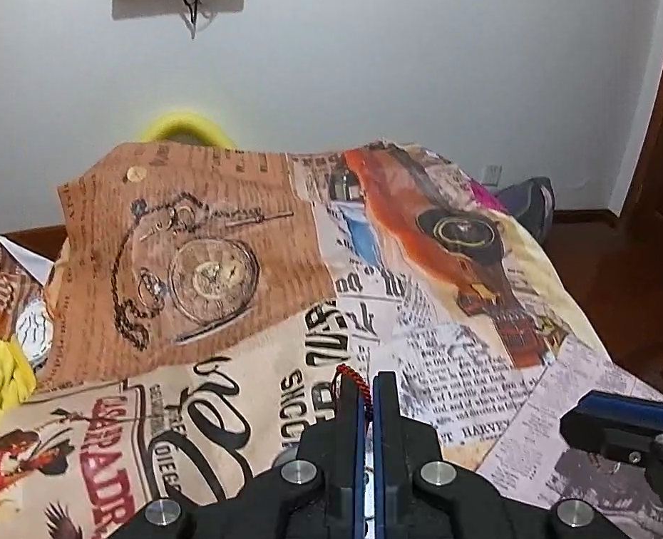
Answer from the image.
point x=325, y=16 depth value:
48.7 inches
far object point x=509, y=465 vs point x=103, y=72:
point x=103, y=72
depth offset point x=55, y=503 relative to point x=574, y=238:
-64.1 inches
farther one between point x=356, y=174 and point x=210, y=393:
point x=356, y=174
